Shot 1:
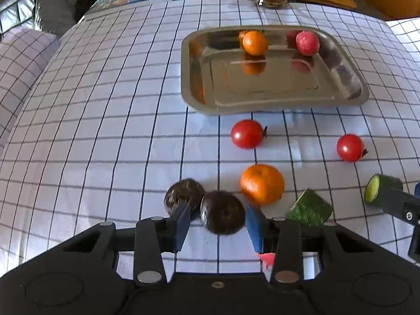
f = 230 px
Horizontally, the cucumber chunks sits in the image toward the right.
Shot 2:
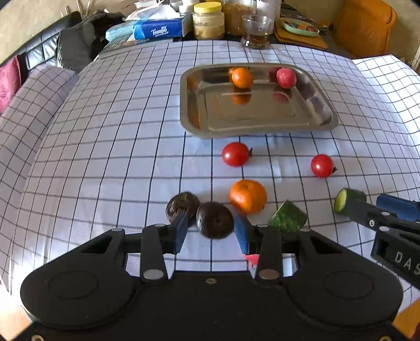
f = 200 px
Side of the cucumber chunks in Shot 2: right.
